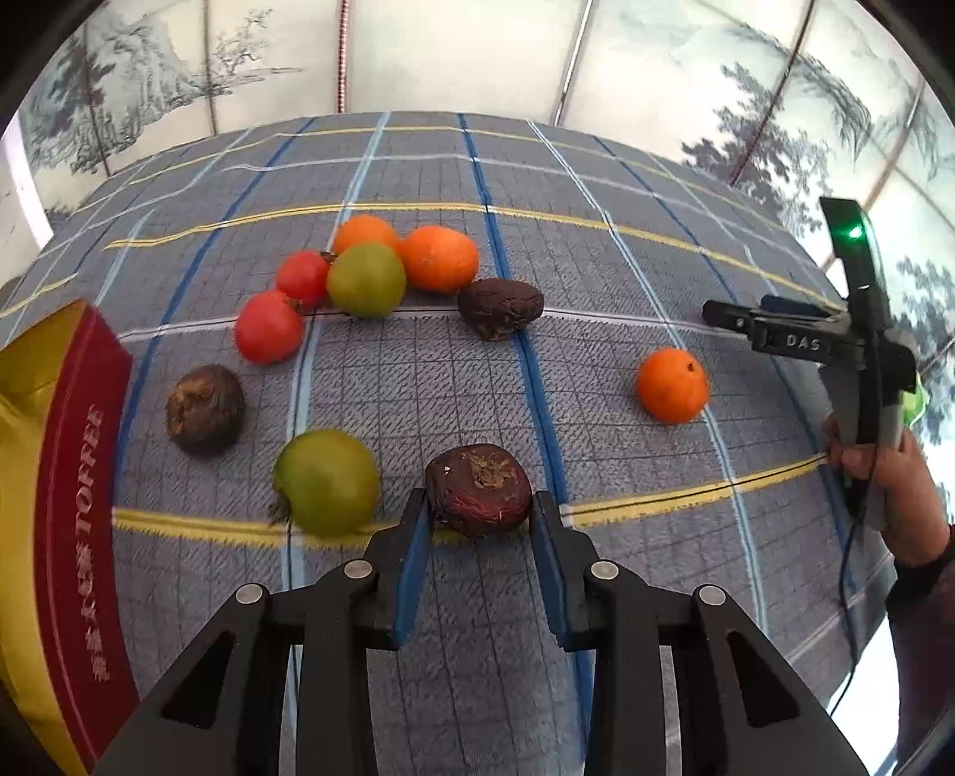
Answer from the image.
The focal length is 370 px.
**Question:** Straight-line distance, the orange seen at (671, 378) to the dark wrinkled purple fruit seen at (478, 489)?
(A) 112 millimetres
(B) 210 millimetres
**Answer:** (A) 112 millimetres

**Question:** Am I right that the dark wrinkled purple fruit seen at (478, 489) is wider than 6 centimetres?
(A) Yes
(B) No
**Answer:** (B) No

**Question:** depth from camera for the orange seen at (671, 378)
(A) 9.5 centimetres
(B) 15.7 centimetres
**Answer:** (B) 15.7 centimetres

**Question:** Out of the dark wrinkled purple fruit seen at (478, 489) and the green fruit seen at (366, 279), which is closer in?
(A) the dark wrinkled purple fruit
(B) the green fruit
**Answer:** (A) the dark wrinkled purple fruit

